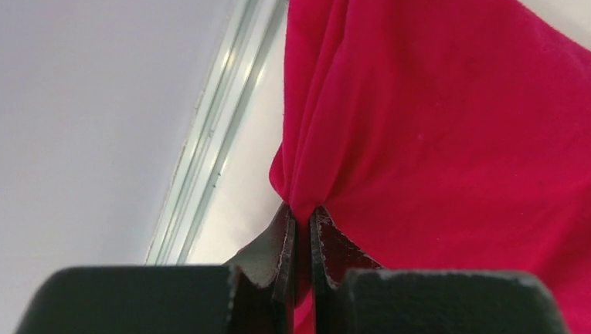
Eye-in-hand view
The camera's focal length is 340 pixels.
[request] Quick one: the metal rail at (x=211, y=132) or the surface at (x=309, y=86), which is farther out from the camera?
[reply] the metal rail at (x=211, y=132)
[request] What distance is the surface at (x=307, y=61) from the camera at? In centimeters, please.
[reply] 16.1 centimeters
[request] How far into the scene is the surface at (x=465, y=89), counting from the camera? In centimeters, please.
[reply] 16.2 centimeters
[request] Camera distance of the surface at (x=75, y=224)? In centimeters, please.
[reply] 30.2 centimeters
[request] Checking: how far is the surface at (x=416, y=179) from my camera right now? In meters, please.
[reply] 0.176 meters
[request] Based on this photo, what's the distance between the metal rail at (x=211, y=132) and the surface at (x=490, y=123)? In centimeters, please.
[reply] 20.3 centimeters
